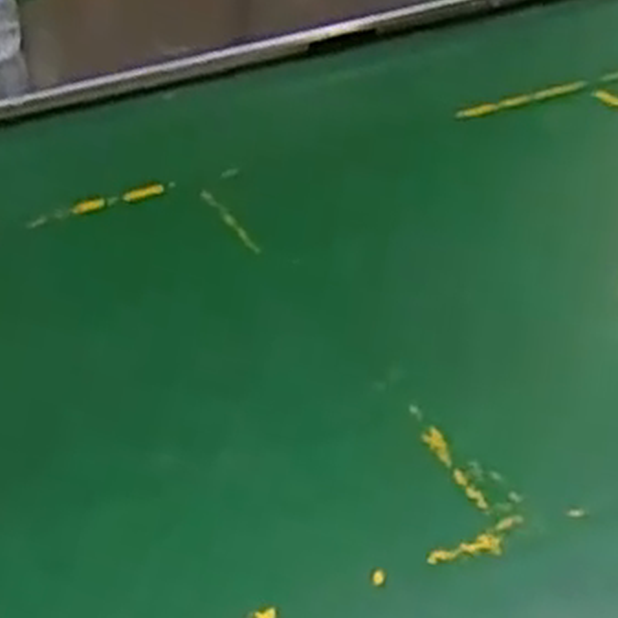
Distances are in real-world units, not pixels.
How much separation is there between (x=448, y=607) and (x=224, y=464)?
0.163 metres

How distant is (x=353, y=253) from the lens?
84.5cm

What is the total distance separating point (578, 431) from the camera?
2.264 ft

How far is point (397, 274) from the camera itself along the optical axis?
821mm

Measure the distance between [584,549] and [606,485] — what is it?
0.055m

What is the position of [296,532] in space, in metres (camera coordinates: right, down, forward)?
(-0.007, 0.122, 0.615)

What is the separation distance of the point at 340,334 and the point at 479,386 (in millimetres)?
99

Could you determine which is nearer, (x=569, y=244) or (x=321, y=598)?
(x=321, y=598)

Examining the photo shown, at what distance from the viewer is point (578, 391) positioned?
2.383 feet

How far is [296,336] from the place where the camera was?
0.765 m

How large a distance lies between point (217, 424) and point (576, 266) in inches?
12.06

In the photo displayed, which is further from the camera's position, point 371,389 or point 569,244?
point 569,244

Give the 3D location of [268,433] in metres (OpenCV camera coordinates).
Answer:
(-0.025, 0.076, 0.687)

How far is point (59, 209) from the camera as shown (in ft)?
3.065

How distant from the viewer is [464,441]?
2.232ft

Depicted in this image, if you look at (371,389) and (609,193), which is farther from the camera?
(609,193)

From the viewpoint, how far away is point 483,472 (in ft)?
2.152

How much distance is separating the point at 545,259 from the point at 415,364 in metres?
0.166

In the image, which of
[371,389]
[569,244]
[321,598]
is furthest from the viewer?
[569,244]

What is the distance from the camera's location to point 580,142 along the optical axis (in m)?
1.002

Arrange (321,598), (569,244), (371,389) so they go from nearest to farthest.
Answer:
(321,598) → (371,389) → (569,244)

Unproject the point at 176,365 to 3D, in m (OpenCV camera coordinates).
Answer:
(-0.088, 0.038, 0.748)

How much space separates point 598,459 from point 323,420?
16.0cm
